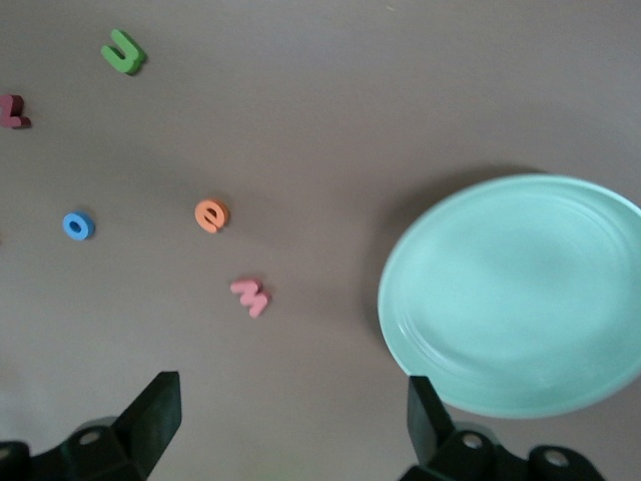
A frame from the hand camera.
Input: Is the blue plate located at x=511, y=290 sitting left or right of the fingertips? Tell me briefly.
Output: Relative to the end effector, the blue plate located at x=511, y=290 falls on the right.
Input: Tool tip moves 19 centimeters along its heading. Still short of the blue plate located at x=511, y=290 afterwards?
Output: no
